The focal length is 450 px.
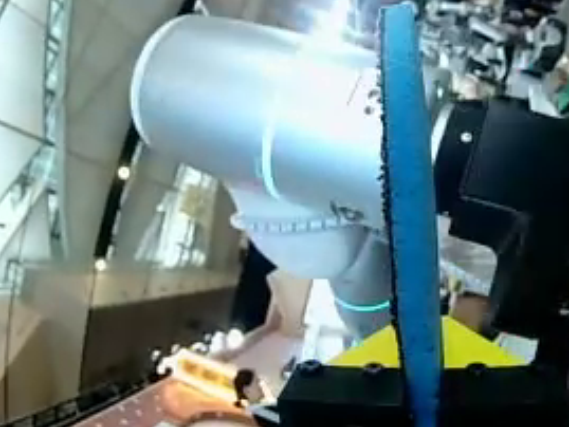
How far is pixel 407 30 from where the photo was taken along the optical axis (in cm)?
8.9

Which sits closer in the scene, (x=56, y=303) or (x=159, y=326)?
(x=56, y=303)

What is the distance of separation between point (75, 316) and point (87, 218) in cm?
125.1

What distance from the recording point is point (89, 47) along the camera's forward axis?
15.875 feet

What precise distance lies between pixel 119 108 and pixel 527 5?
5207mm

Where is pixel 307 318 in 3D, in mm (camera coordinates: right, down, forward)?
(325, 1739, 7343)

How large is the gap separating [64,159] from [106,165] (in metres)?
0.742

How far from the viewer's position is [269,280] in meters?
7.812

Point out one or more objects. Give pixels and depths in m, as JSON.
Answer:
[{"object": "insole", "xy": [411, 252], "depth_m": 0.087}]

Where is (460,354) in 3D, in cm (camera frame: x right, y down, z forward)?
(3.9, 3.4, 9.5)

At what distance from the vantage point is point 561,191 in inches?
7.65

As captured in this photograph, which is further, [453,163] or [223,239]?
[223,239]

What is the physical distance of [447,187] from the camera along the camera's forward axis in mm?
217

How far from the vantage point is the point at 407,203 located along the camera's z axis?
87 mm

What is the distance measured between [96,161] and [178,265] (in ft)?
7.814

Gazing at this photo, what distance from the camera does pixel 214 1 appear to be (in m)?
6.548

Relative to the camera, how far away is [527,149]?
0.201 meters

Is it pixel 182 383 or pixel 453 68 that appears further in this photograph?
pixel 182 383
